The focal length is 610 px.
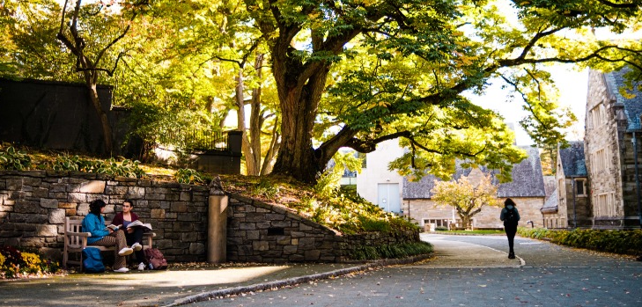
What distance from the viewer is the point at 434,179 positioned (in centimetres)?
5165

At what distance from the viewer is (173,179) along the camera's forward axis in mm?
15248

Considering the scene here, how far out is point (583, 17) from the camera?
1554 centimetres

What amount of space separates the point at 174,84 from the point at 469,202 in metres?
30.9

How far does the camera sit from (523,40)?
1928 cm

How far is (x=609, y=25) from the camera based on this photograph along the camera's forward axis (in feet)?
55.1

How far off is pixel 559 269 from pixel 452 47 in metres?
5.26

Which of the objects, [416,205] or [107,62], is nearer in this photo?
[107,62]

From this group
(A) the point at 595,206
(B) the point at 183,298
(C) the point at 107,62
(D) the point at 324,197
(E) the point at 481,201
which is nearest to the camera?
(B) the point at 183,298

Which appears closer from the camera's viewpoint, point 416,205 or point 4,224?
point 4,224

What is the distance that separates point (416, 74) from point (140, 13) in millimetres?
8402

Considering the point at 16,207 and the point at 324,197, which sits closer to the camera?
the point at 16,207

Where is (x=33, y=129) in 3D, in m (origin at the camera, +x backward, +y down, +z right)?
(-17.57, -0.68, -8.23)

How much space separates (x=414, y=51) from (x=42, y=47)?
1287 cm

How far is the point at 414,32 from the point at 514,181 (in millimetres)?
40941

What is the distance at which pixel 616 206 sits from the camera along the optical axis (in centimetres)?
3321

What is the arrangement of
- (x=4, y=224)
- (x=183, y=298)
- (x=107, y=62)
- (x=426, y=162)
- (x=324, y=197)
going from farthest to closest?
(x=426, y=162), (x=107, y=62), (x=324, y=197), (x=4, y=224), (x=183, y=298)

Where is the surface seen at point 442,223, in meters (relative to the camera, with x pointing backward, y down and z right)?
(-53.31, 6.11, 10.53)

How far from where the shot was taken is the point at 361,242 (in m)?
14.9

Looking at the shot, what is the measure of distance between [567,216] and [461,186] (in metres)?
8.45

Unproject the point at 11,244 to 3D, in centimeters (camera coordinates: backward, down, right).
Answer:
(-1130, 167, -570)

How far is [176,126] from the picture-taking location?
1849 centimetres

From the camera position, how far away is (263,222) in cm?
1409
